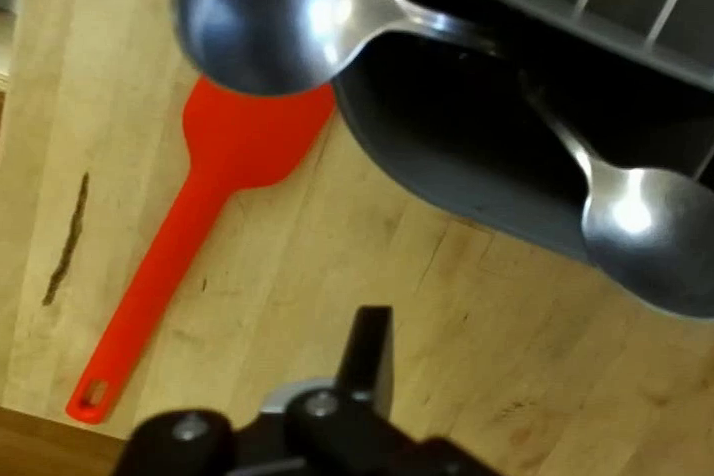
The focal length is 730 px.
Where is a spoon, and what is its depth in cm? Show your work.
Position in the image: (672, 242)
Opposite edges: (594, 262), (651, 168)
Span in pixels = √((651 − 594)² + (262 − 168)²) = 110 px
Real span ≈ 2.9 cm
Distance from the camera = focal length × real span / span in pixels = 730 × 2.9 / 110 = 19.2 cm
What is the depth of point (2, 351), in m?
0.39
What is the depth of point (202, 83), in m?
0.32
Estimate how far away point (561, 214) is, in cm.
20.1
